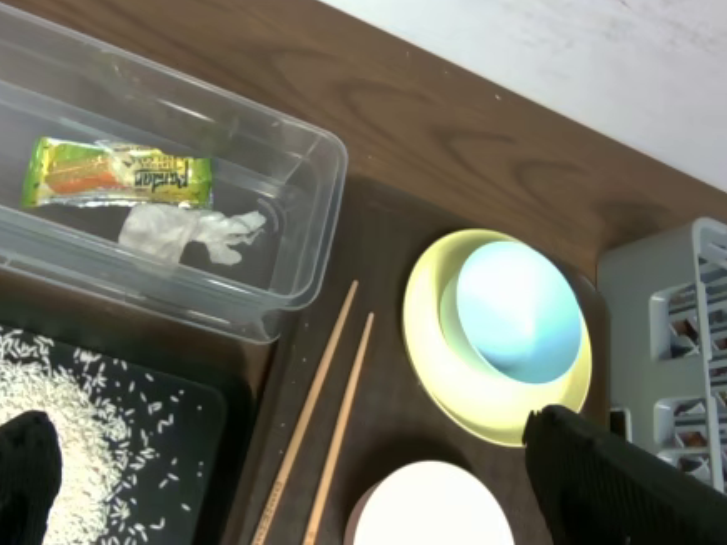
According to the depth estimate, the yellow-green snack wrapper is 40.8 cm from the camera.
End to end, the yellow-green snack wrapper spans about 13.3 cm.
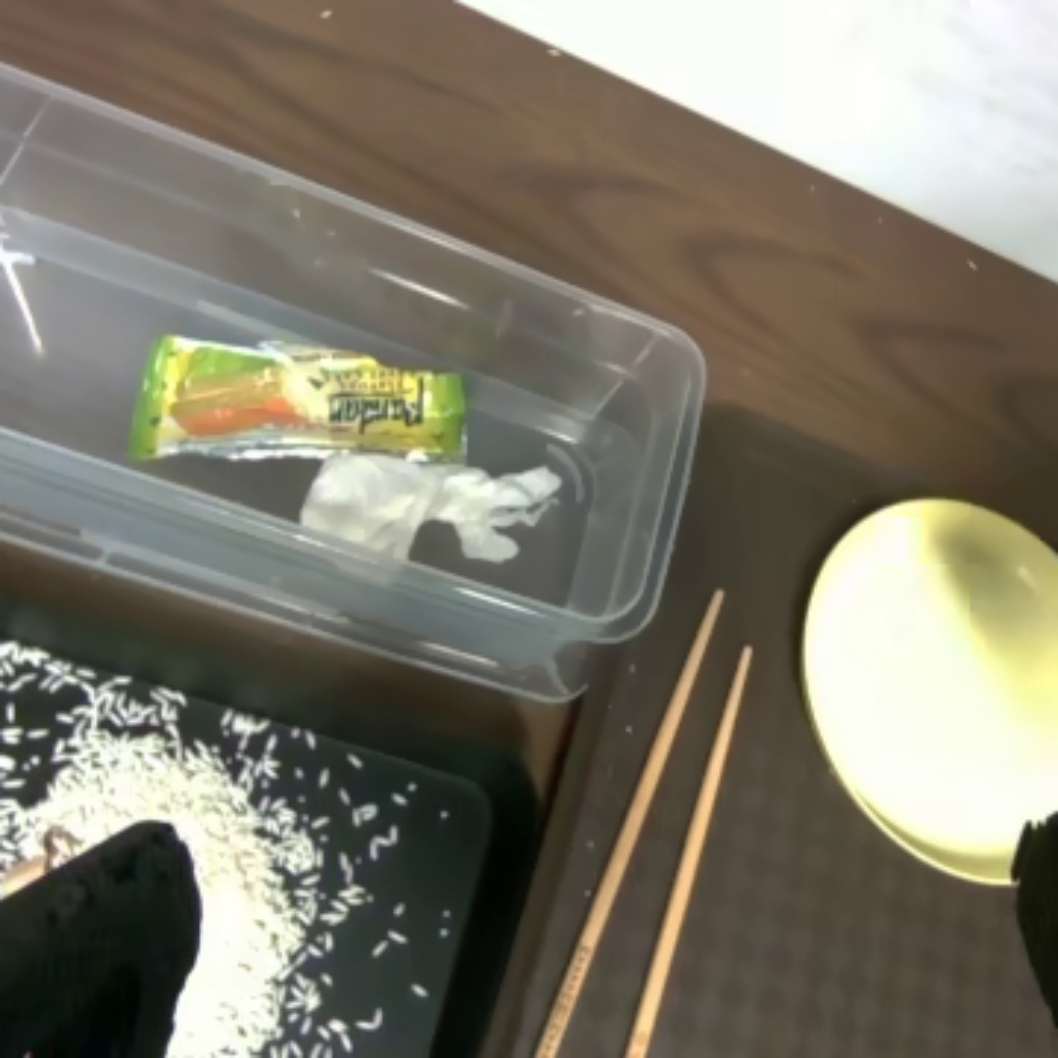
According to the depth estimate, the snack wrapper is 41.0 cm from the camera.
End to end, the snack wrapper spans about 13.3 cm.
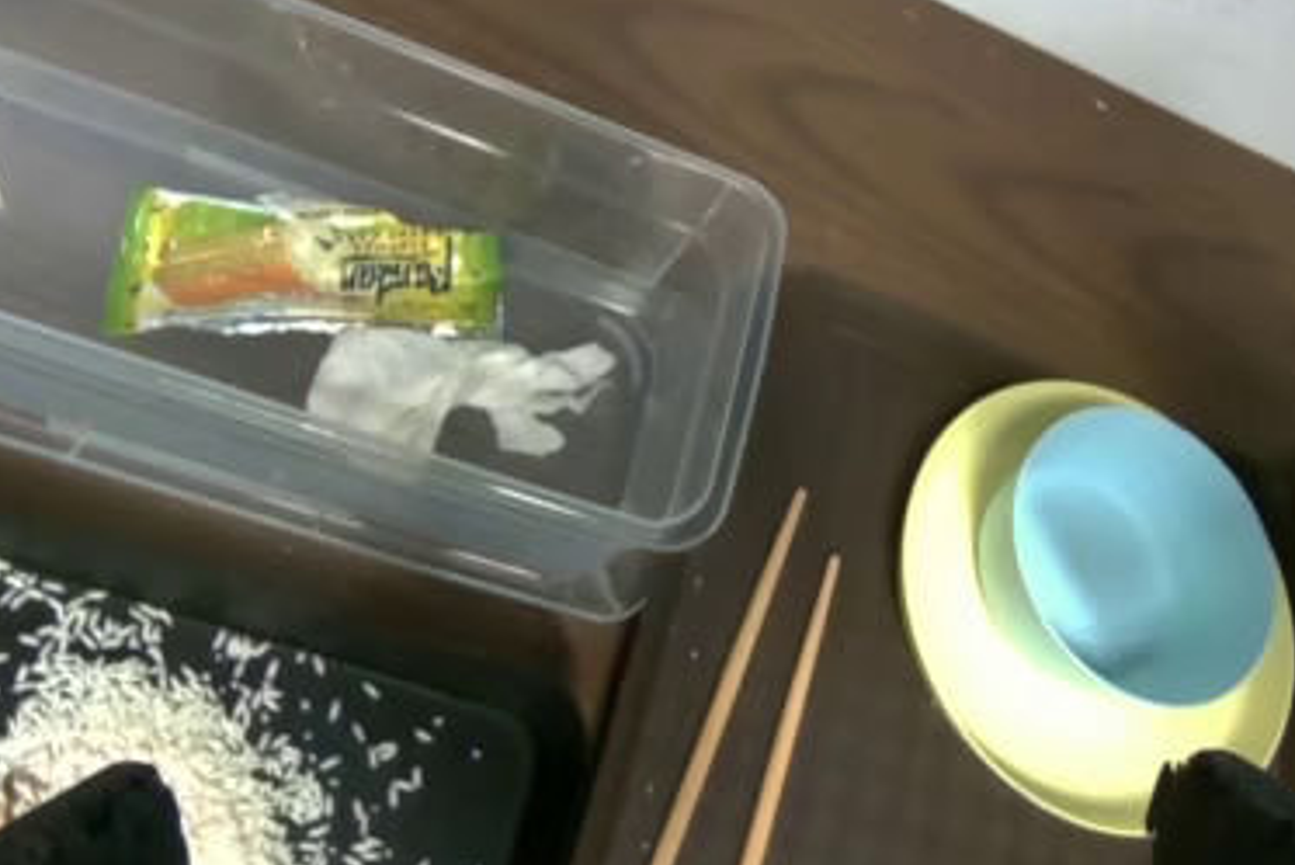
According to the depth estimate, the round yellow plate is 44.9 cm from the camera.
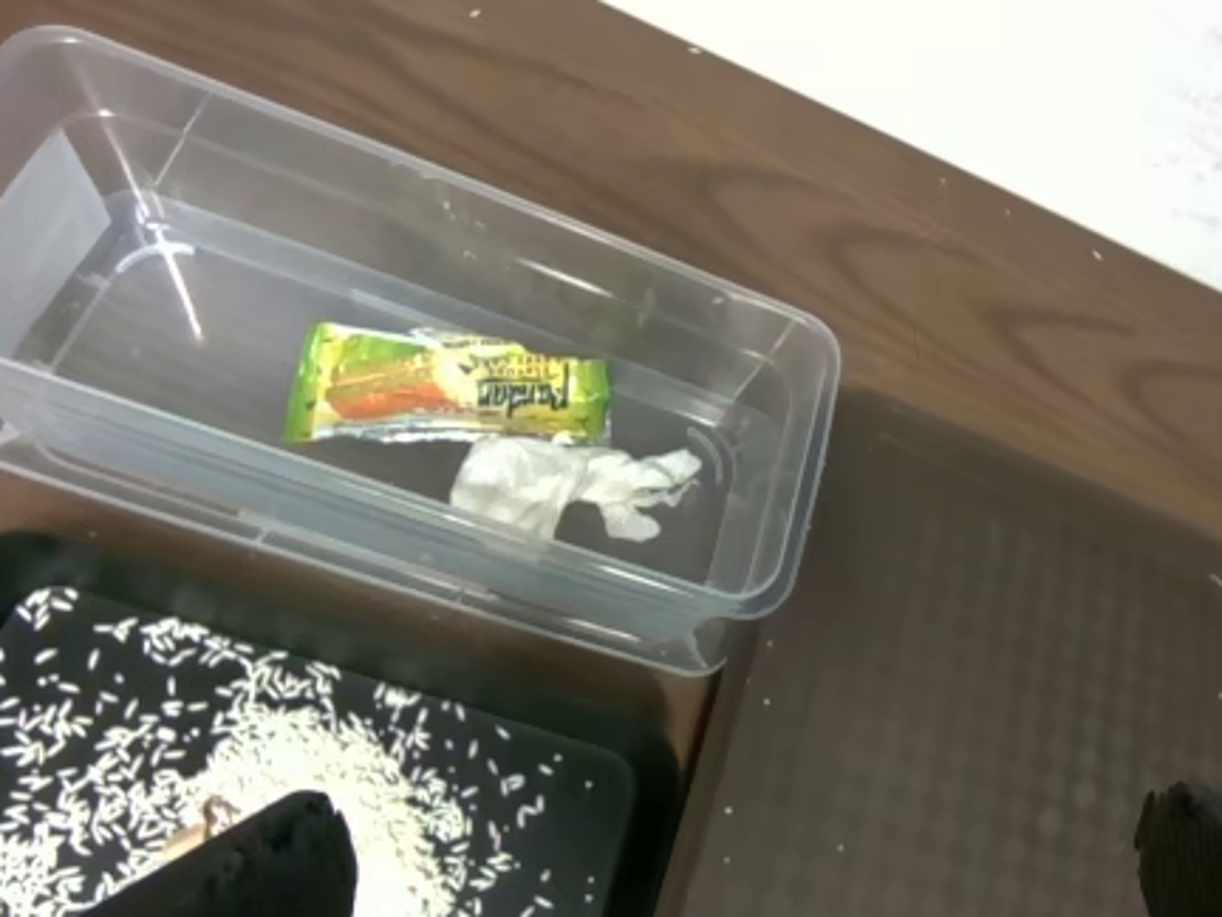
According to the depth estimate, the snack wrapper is 40.8 cm from the camera.
